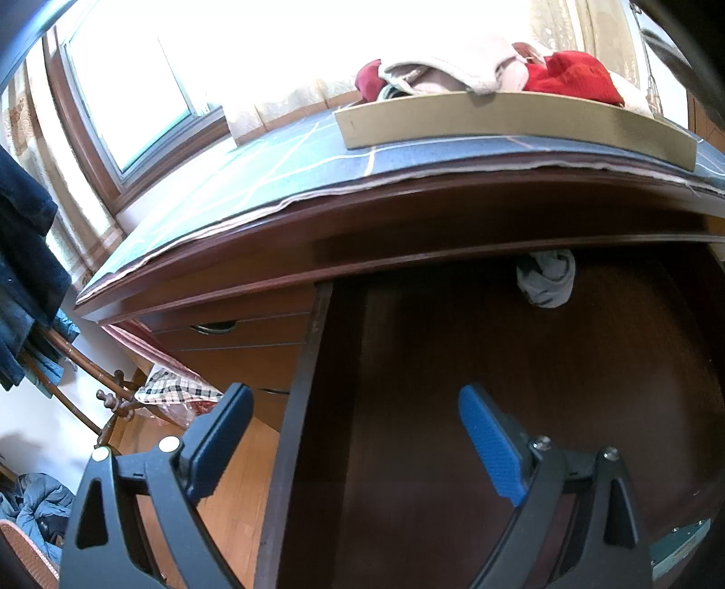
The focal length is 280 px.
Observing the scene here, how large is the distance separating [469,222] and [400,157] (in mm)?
55

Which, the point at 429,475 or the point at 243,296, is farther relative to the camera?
the point at 243,296

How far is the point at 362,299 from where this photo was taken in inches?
10.84

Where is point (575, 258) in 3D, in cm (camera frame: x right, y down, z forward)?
(26.8, -6.1, 25.4)

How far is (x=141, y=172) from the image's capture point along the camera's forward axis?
29.78 inches

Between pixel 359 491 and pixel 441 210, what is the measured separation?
19.4 centimetres

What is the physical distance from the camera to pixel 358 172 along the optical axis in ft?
0.472

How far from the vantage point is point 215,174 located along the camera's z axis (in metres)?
0.349

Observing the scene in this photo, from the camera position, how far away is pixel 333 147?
208 mm

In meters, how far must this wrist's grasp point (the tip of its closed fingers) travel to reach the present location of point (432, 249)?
0.093

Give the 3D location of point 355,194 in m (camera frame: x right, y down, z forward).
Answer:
(0.001, -0.060, 0.136)

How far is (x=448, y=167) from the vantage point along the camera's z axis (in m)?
0.121

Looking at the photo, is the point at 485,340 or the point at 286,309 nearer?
the point at 485,340

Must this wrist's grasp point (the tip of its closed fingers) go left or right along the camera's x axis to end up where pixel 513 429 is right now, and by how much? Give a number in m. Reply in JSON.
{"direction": "right", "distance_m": 0.052}

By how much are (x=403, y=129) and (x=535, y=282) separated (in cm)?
18.1

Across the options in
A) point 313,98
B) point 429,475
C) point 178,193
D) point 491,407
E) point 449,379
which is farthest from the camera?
point 313,98

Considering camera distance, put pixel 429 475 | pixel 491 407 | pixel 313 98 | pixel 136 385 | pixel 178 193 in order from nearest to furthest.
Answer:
pixel 491 407 → pixel 429 475 → pixel 178 193 → pixel 313 98 → pixel 136 385

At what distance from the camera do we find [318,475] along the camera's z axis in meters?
0.143

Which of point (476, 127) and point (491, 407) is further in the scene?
point (476, 127)

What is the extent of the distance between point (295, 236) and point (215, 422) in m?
0.109

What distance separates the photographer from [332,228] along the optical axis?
14.8 centimetres

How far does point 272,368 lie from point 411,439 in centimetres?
25.2

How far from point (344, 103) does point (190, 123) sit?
1.758 feet

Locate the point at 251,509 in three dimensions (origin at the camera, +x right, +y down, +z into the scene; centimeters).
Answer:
(-33.5, 65.3, 69.2)

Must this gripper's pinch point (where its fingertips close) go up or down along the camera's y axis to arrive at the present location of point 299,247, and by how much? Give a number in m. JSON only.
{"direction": "up", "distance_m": 0.073}

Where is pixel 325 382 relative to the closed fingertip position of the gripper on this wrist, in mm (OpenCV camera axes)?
(-18, 11, 41)

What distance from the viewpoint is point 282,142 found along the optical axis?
0.339 m
